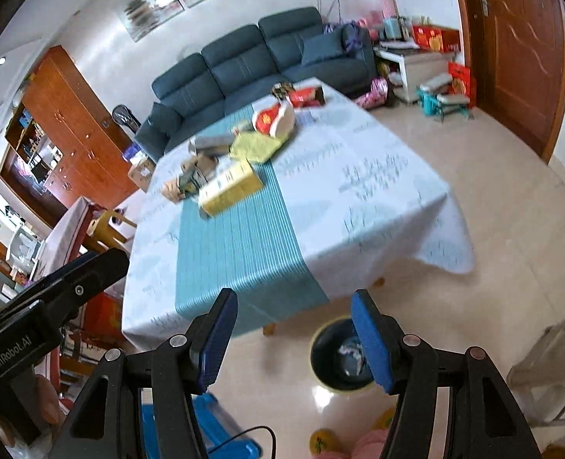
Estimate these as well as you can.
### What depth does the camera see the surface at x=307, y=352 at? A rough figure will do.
85 cm.

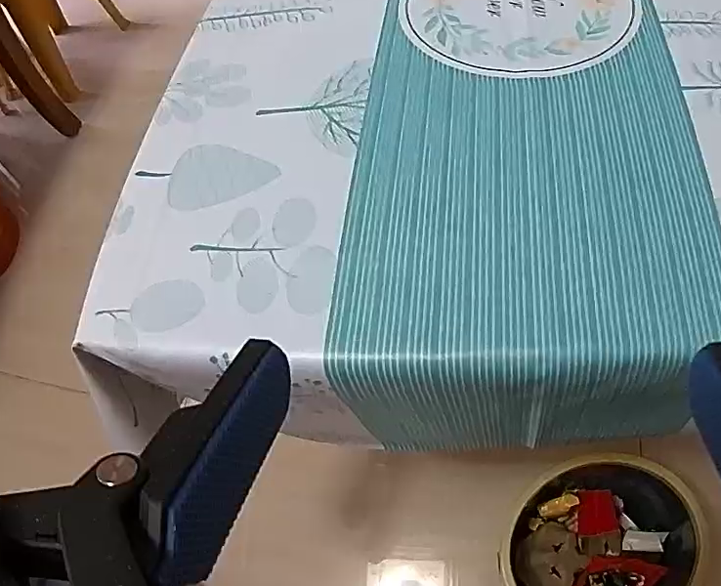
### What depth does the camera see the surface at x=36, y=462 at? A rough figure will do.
107 cm.

